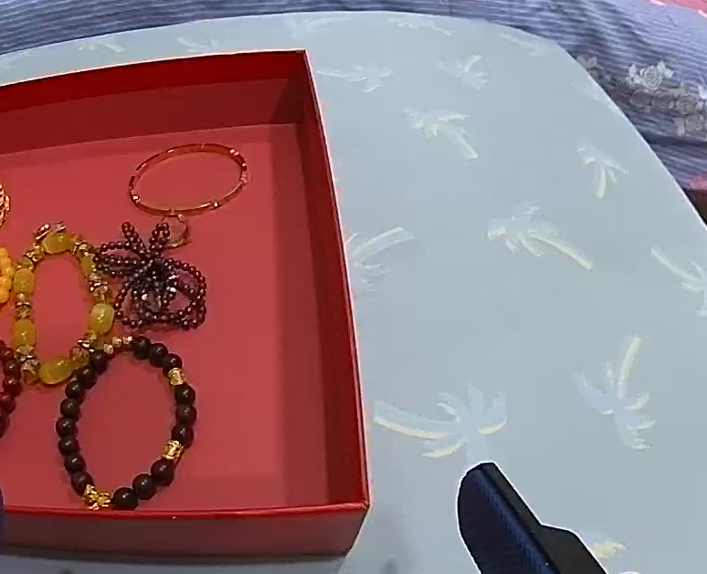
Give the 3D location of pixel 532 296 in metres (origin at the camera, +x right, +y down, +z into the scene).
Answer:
(0.082, 0.003, 0.249)

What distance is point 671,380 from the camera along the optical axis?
22.4 cm

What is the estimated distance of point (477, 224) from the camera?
0.277 m

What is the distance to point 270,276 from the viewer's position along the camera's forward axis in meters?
0.243

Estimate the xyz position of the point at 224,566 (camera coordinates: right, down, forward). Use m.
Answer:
(-0.039, 0.091, 0.165)

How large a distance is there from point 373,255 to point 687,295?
0.550 feet

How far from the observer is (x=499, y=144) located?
0.323 m

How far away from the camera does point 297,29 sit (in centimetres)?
41.8

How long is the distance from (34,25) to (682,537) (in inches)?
23.90

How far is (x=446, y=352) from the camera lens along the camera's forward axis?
0.741ft

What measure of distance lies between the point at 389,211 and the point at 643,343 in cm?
13.8

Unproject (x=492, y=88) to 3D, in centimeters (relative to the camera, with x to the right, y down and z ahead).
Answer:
(10.1, -13.5, 36.8)

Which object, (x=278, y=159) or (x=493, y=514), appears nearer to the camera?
(x=493, y=514)

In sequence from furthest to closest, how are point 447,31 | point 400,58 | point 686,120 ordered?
1. point 686,120
2. point 447,31
3. point 400,58

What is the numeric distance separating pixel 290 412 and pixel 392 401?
0.126ft

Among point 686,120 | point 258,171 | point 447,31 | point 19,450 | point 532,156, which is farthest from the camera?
point 686,120

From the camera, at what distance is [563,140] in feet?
1.099

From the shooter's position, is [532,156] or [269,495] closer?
[269,495]

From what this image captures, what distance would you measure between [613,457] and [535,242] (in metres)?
0.113

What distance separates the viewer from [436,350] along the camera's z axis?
0.226 metres

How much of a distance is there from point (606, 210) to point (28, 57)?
0.453m

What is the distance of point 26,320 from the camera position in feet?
0.696

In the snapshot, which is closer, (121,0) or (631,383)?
(631,383)
